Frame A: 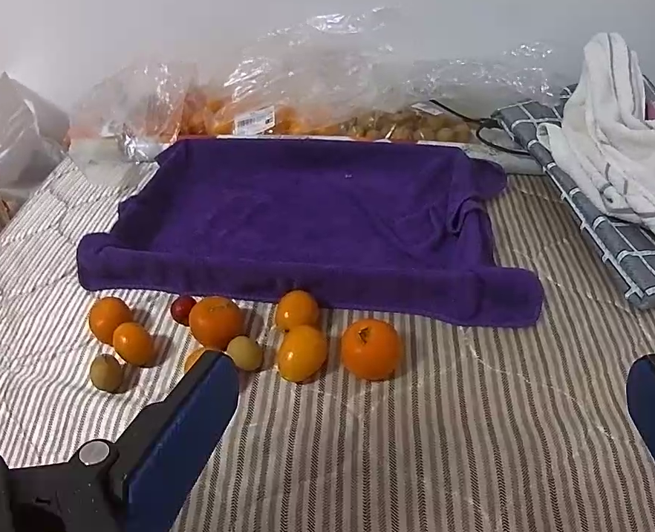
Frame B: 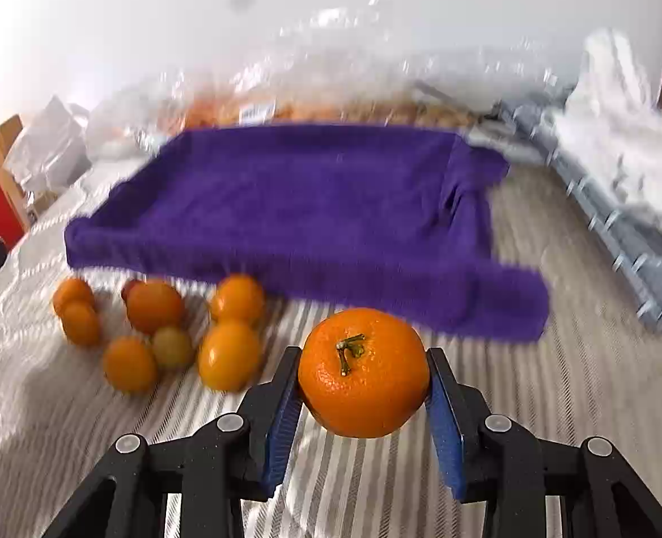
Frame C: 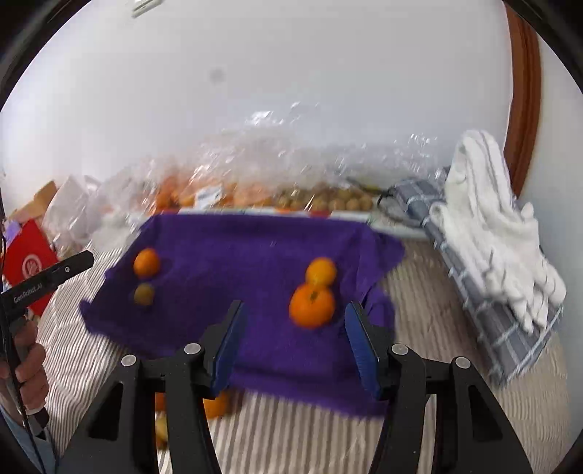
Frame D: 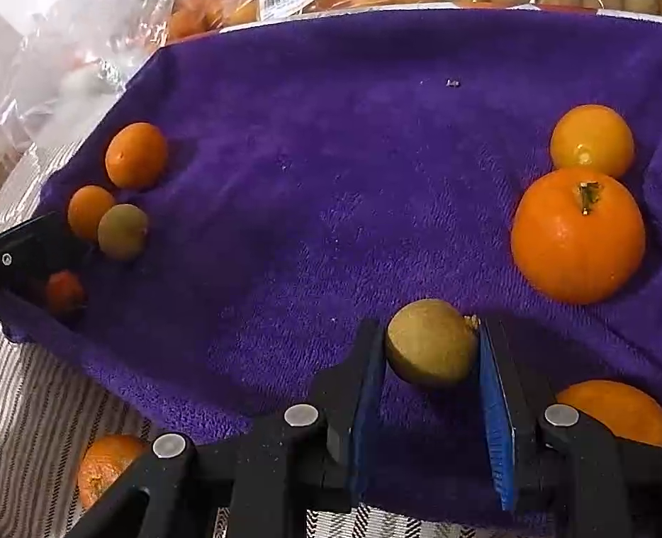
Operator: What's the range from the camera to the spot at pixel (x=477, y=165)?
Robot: About 16.4 cm
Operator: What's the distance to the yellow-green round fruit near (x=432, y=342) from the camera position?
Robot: About 10.6 cm
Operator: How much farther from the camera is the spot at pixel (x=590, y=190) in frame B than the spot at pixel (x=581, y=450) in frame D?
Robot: 15.7 cm
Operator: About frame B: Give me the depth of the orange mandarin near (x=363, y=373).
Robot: About 9.4 cm
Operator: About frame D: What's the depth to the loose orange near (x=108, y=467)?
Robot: About 12.2 cm
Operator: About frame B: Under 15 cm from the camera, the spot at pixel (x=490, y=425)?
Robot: Yes
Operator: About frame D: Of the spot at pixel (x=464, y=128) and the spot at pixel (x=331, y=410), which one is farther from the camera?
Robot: The spot at pixel (x=464, y=128)
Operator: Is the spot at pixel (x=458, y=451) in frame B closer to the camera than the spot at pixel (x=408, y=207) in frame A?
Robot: Yes
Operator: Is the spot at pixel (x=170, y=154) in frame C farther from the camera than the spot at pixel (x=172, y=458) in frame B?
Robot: Yes
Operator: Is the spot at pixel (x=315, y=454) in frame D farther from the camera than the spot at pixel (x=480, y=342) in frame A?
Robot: No
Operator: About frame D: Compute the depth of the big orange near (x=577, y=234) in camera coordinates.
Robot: About 10.1 cm
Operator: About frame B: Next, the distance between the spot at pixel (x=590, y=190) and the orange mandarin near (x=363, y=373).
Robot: About 25.2 cm
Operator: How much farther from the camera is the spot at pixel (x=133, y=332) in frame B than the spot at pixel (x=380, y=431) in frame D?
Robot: 9.8 cm
